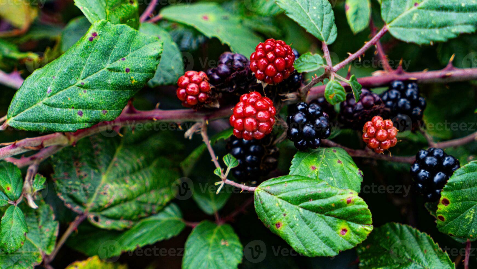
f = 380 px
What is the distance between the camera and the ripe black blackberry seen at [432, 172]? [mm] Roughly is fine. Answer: 147 millimeters
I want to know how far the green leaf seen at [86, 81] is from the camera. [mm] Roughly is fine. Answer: 142 millimeters
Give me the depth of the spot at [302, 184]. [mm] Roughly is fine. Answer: 138 millimeters
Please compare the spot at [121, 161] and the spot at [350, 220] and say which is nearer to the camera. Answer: the spot at [350, 220]
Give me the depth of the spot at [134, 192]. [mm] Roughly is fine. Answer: 195 millimeters
